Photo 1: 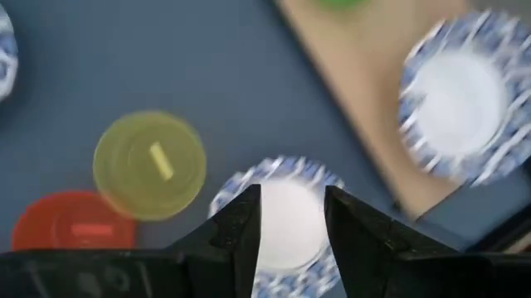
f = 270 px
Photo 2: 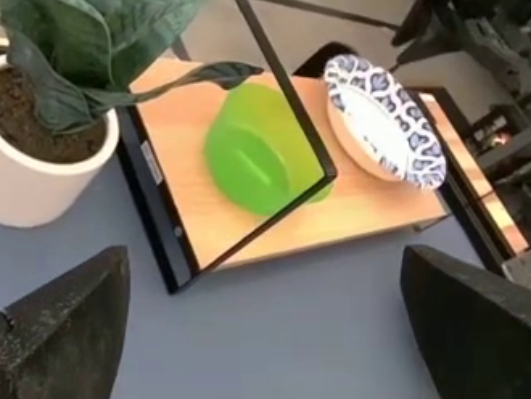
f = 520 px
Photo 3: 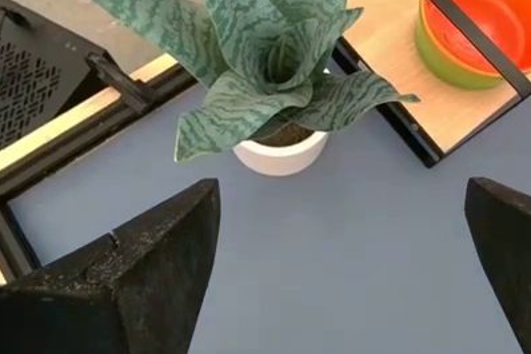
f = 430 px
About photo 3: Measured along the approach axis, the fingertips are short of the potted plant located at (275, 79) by 0.192 meters.
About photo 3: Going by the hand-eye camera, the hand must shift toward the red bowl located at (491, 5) up.
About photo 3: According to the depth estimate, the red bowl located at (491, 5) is 0.399 meters from the camera.
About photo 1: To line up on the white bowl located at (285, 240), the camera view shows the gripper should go down.
